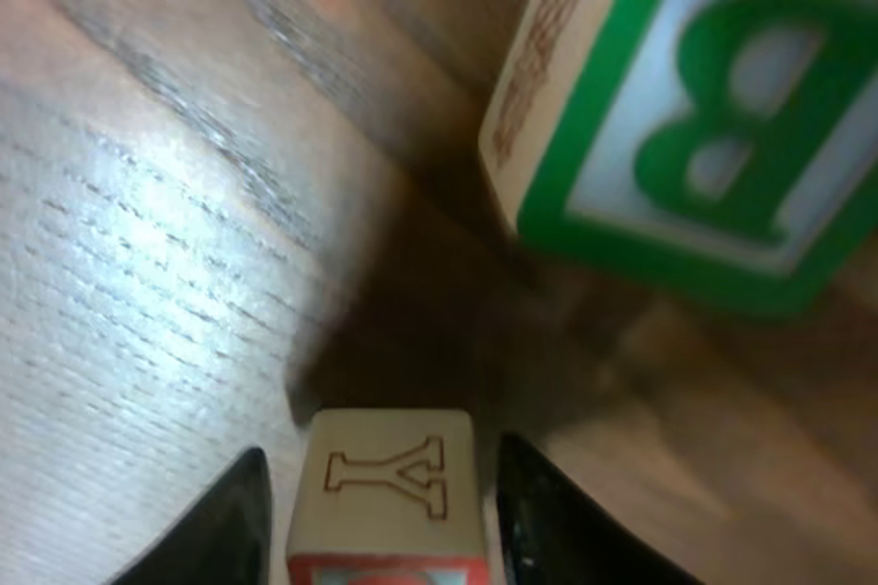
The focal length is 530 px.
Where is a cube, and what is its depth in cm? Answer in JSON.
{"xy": [386, 522], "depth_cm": 7.8}
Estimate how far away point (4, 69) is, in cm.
7.4
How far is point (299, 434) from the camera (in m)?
0.106
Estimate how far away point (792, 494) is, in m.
0.104
